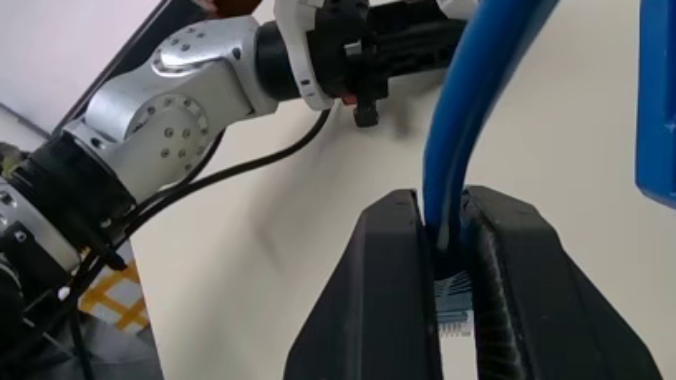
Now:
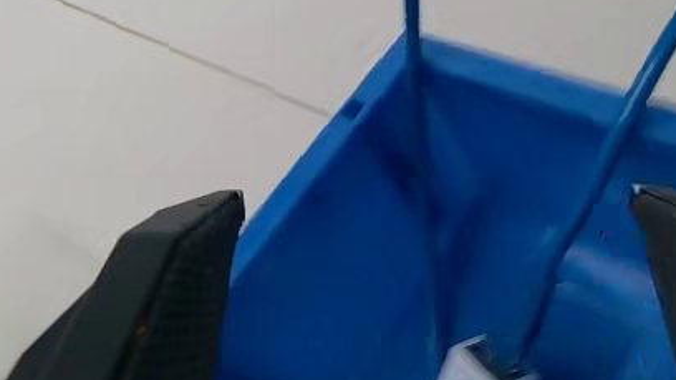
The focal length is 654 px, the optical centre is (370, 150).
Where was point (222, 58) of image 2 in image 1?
out of view
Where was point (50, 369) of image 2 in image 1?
on the gripper
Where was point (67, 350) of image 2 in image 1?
on the gripper
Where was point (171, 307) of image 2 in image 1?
on the gripper
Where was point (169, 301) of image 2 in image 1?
on the gripper
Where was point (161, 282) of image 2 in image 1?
on the gripper
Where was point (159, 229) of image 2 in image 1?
on the gripper
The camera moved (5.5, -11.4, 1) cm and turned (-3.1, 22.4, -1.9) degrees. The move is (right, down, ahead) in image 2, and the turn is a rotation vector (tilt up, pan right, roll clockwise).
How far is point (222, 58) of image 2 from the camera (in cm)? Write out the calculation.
Match in image 1: out of view, so can't triangulate
Depth ≈ 39.1 cm
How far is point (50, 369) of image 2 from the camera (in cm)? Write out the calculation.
Match in image 1: it moves with the camera, so can't triangulate
Depth ≈ 6.2 cm
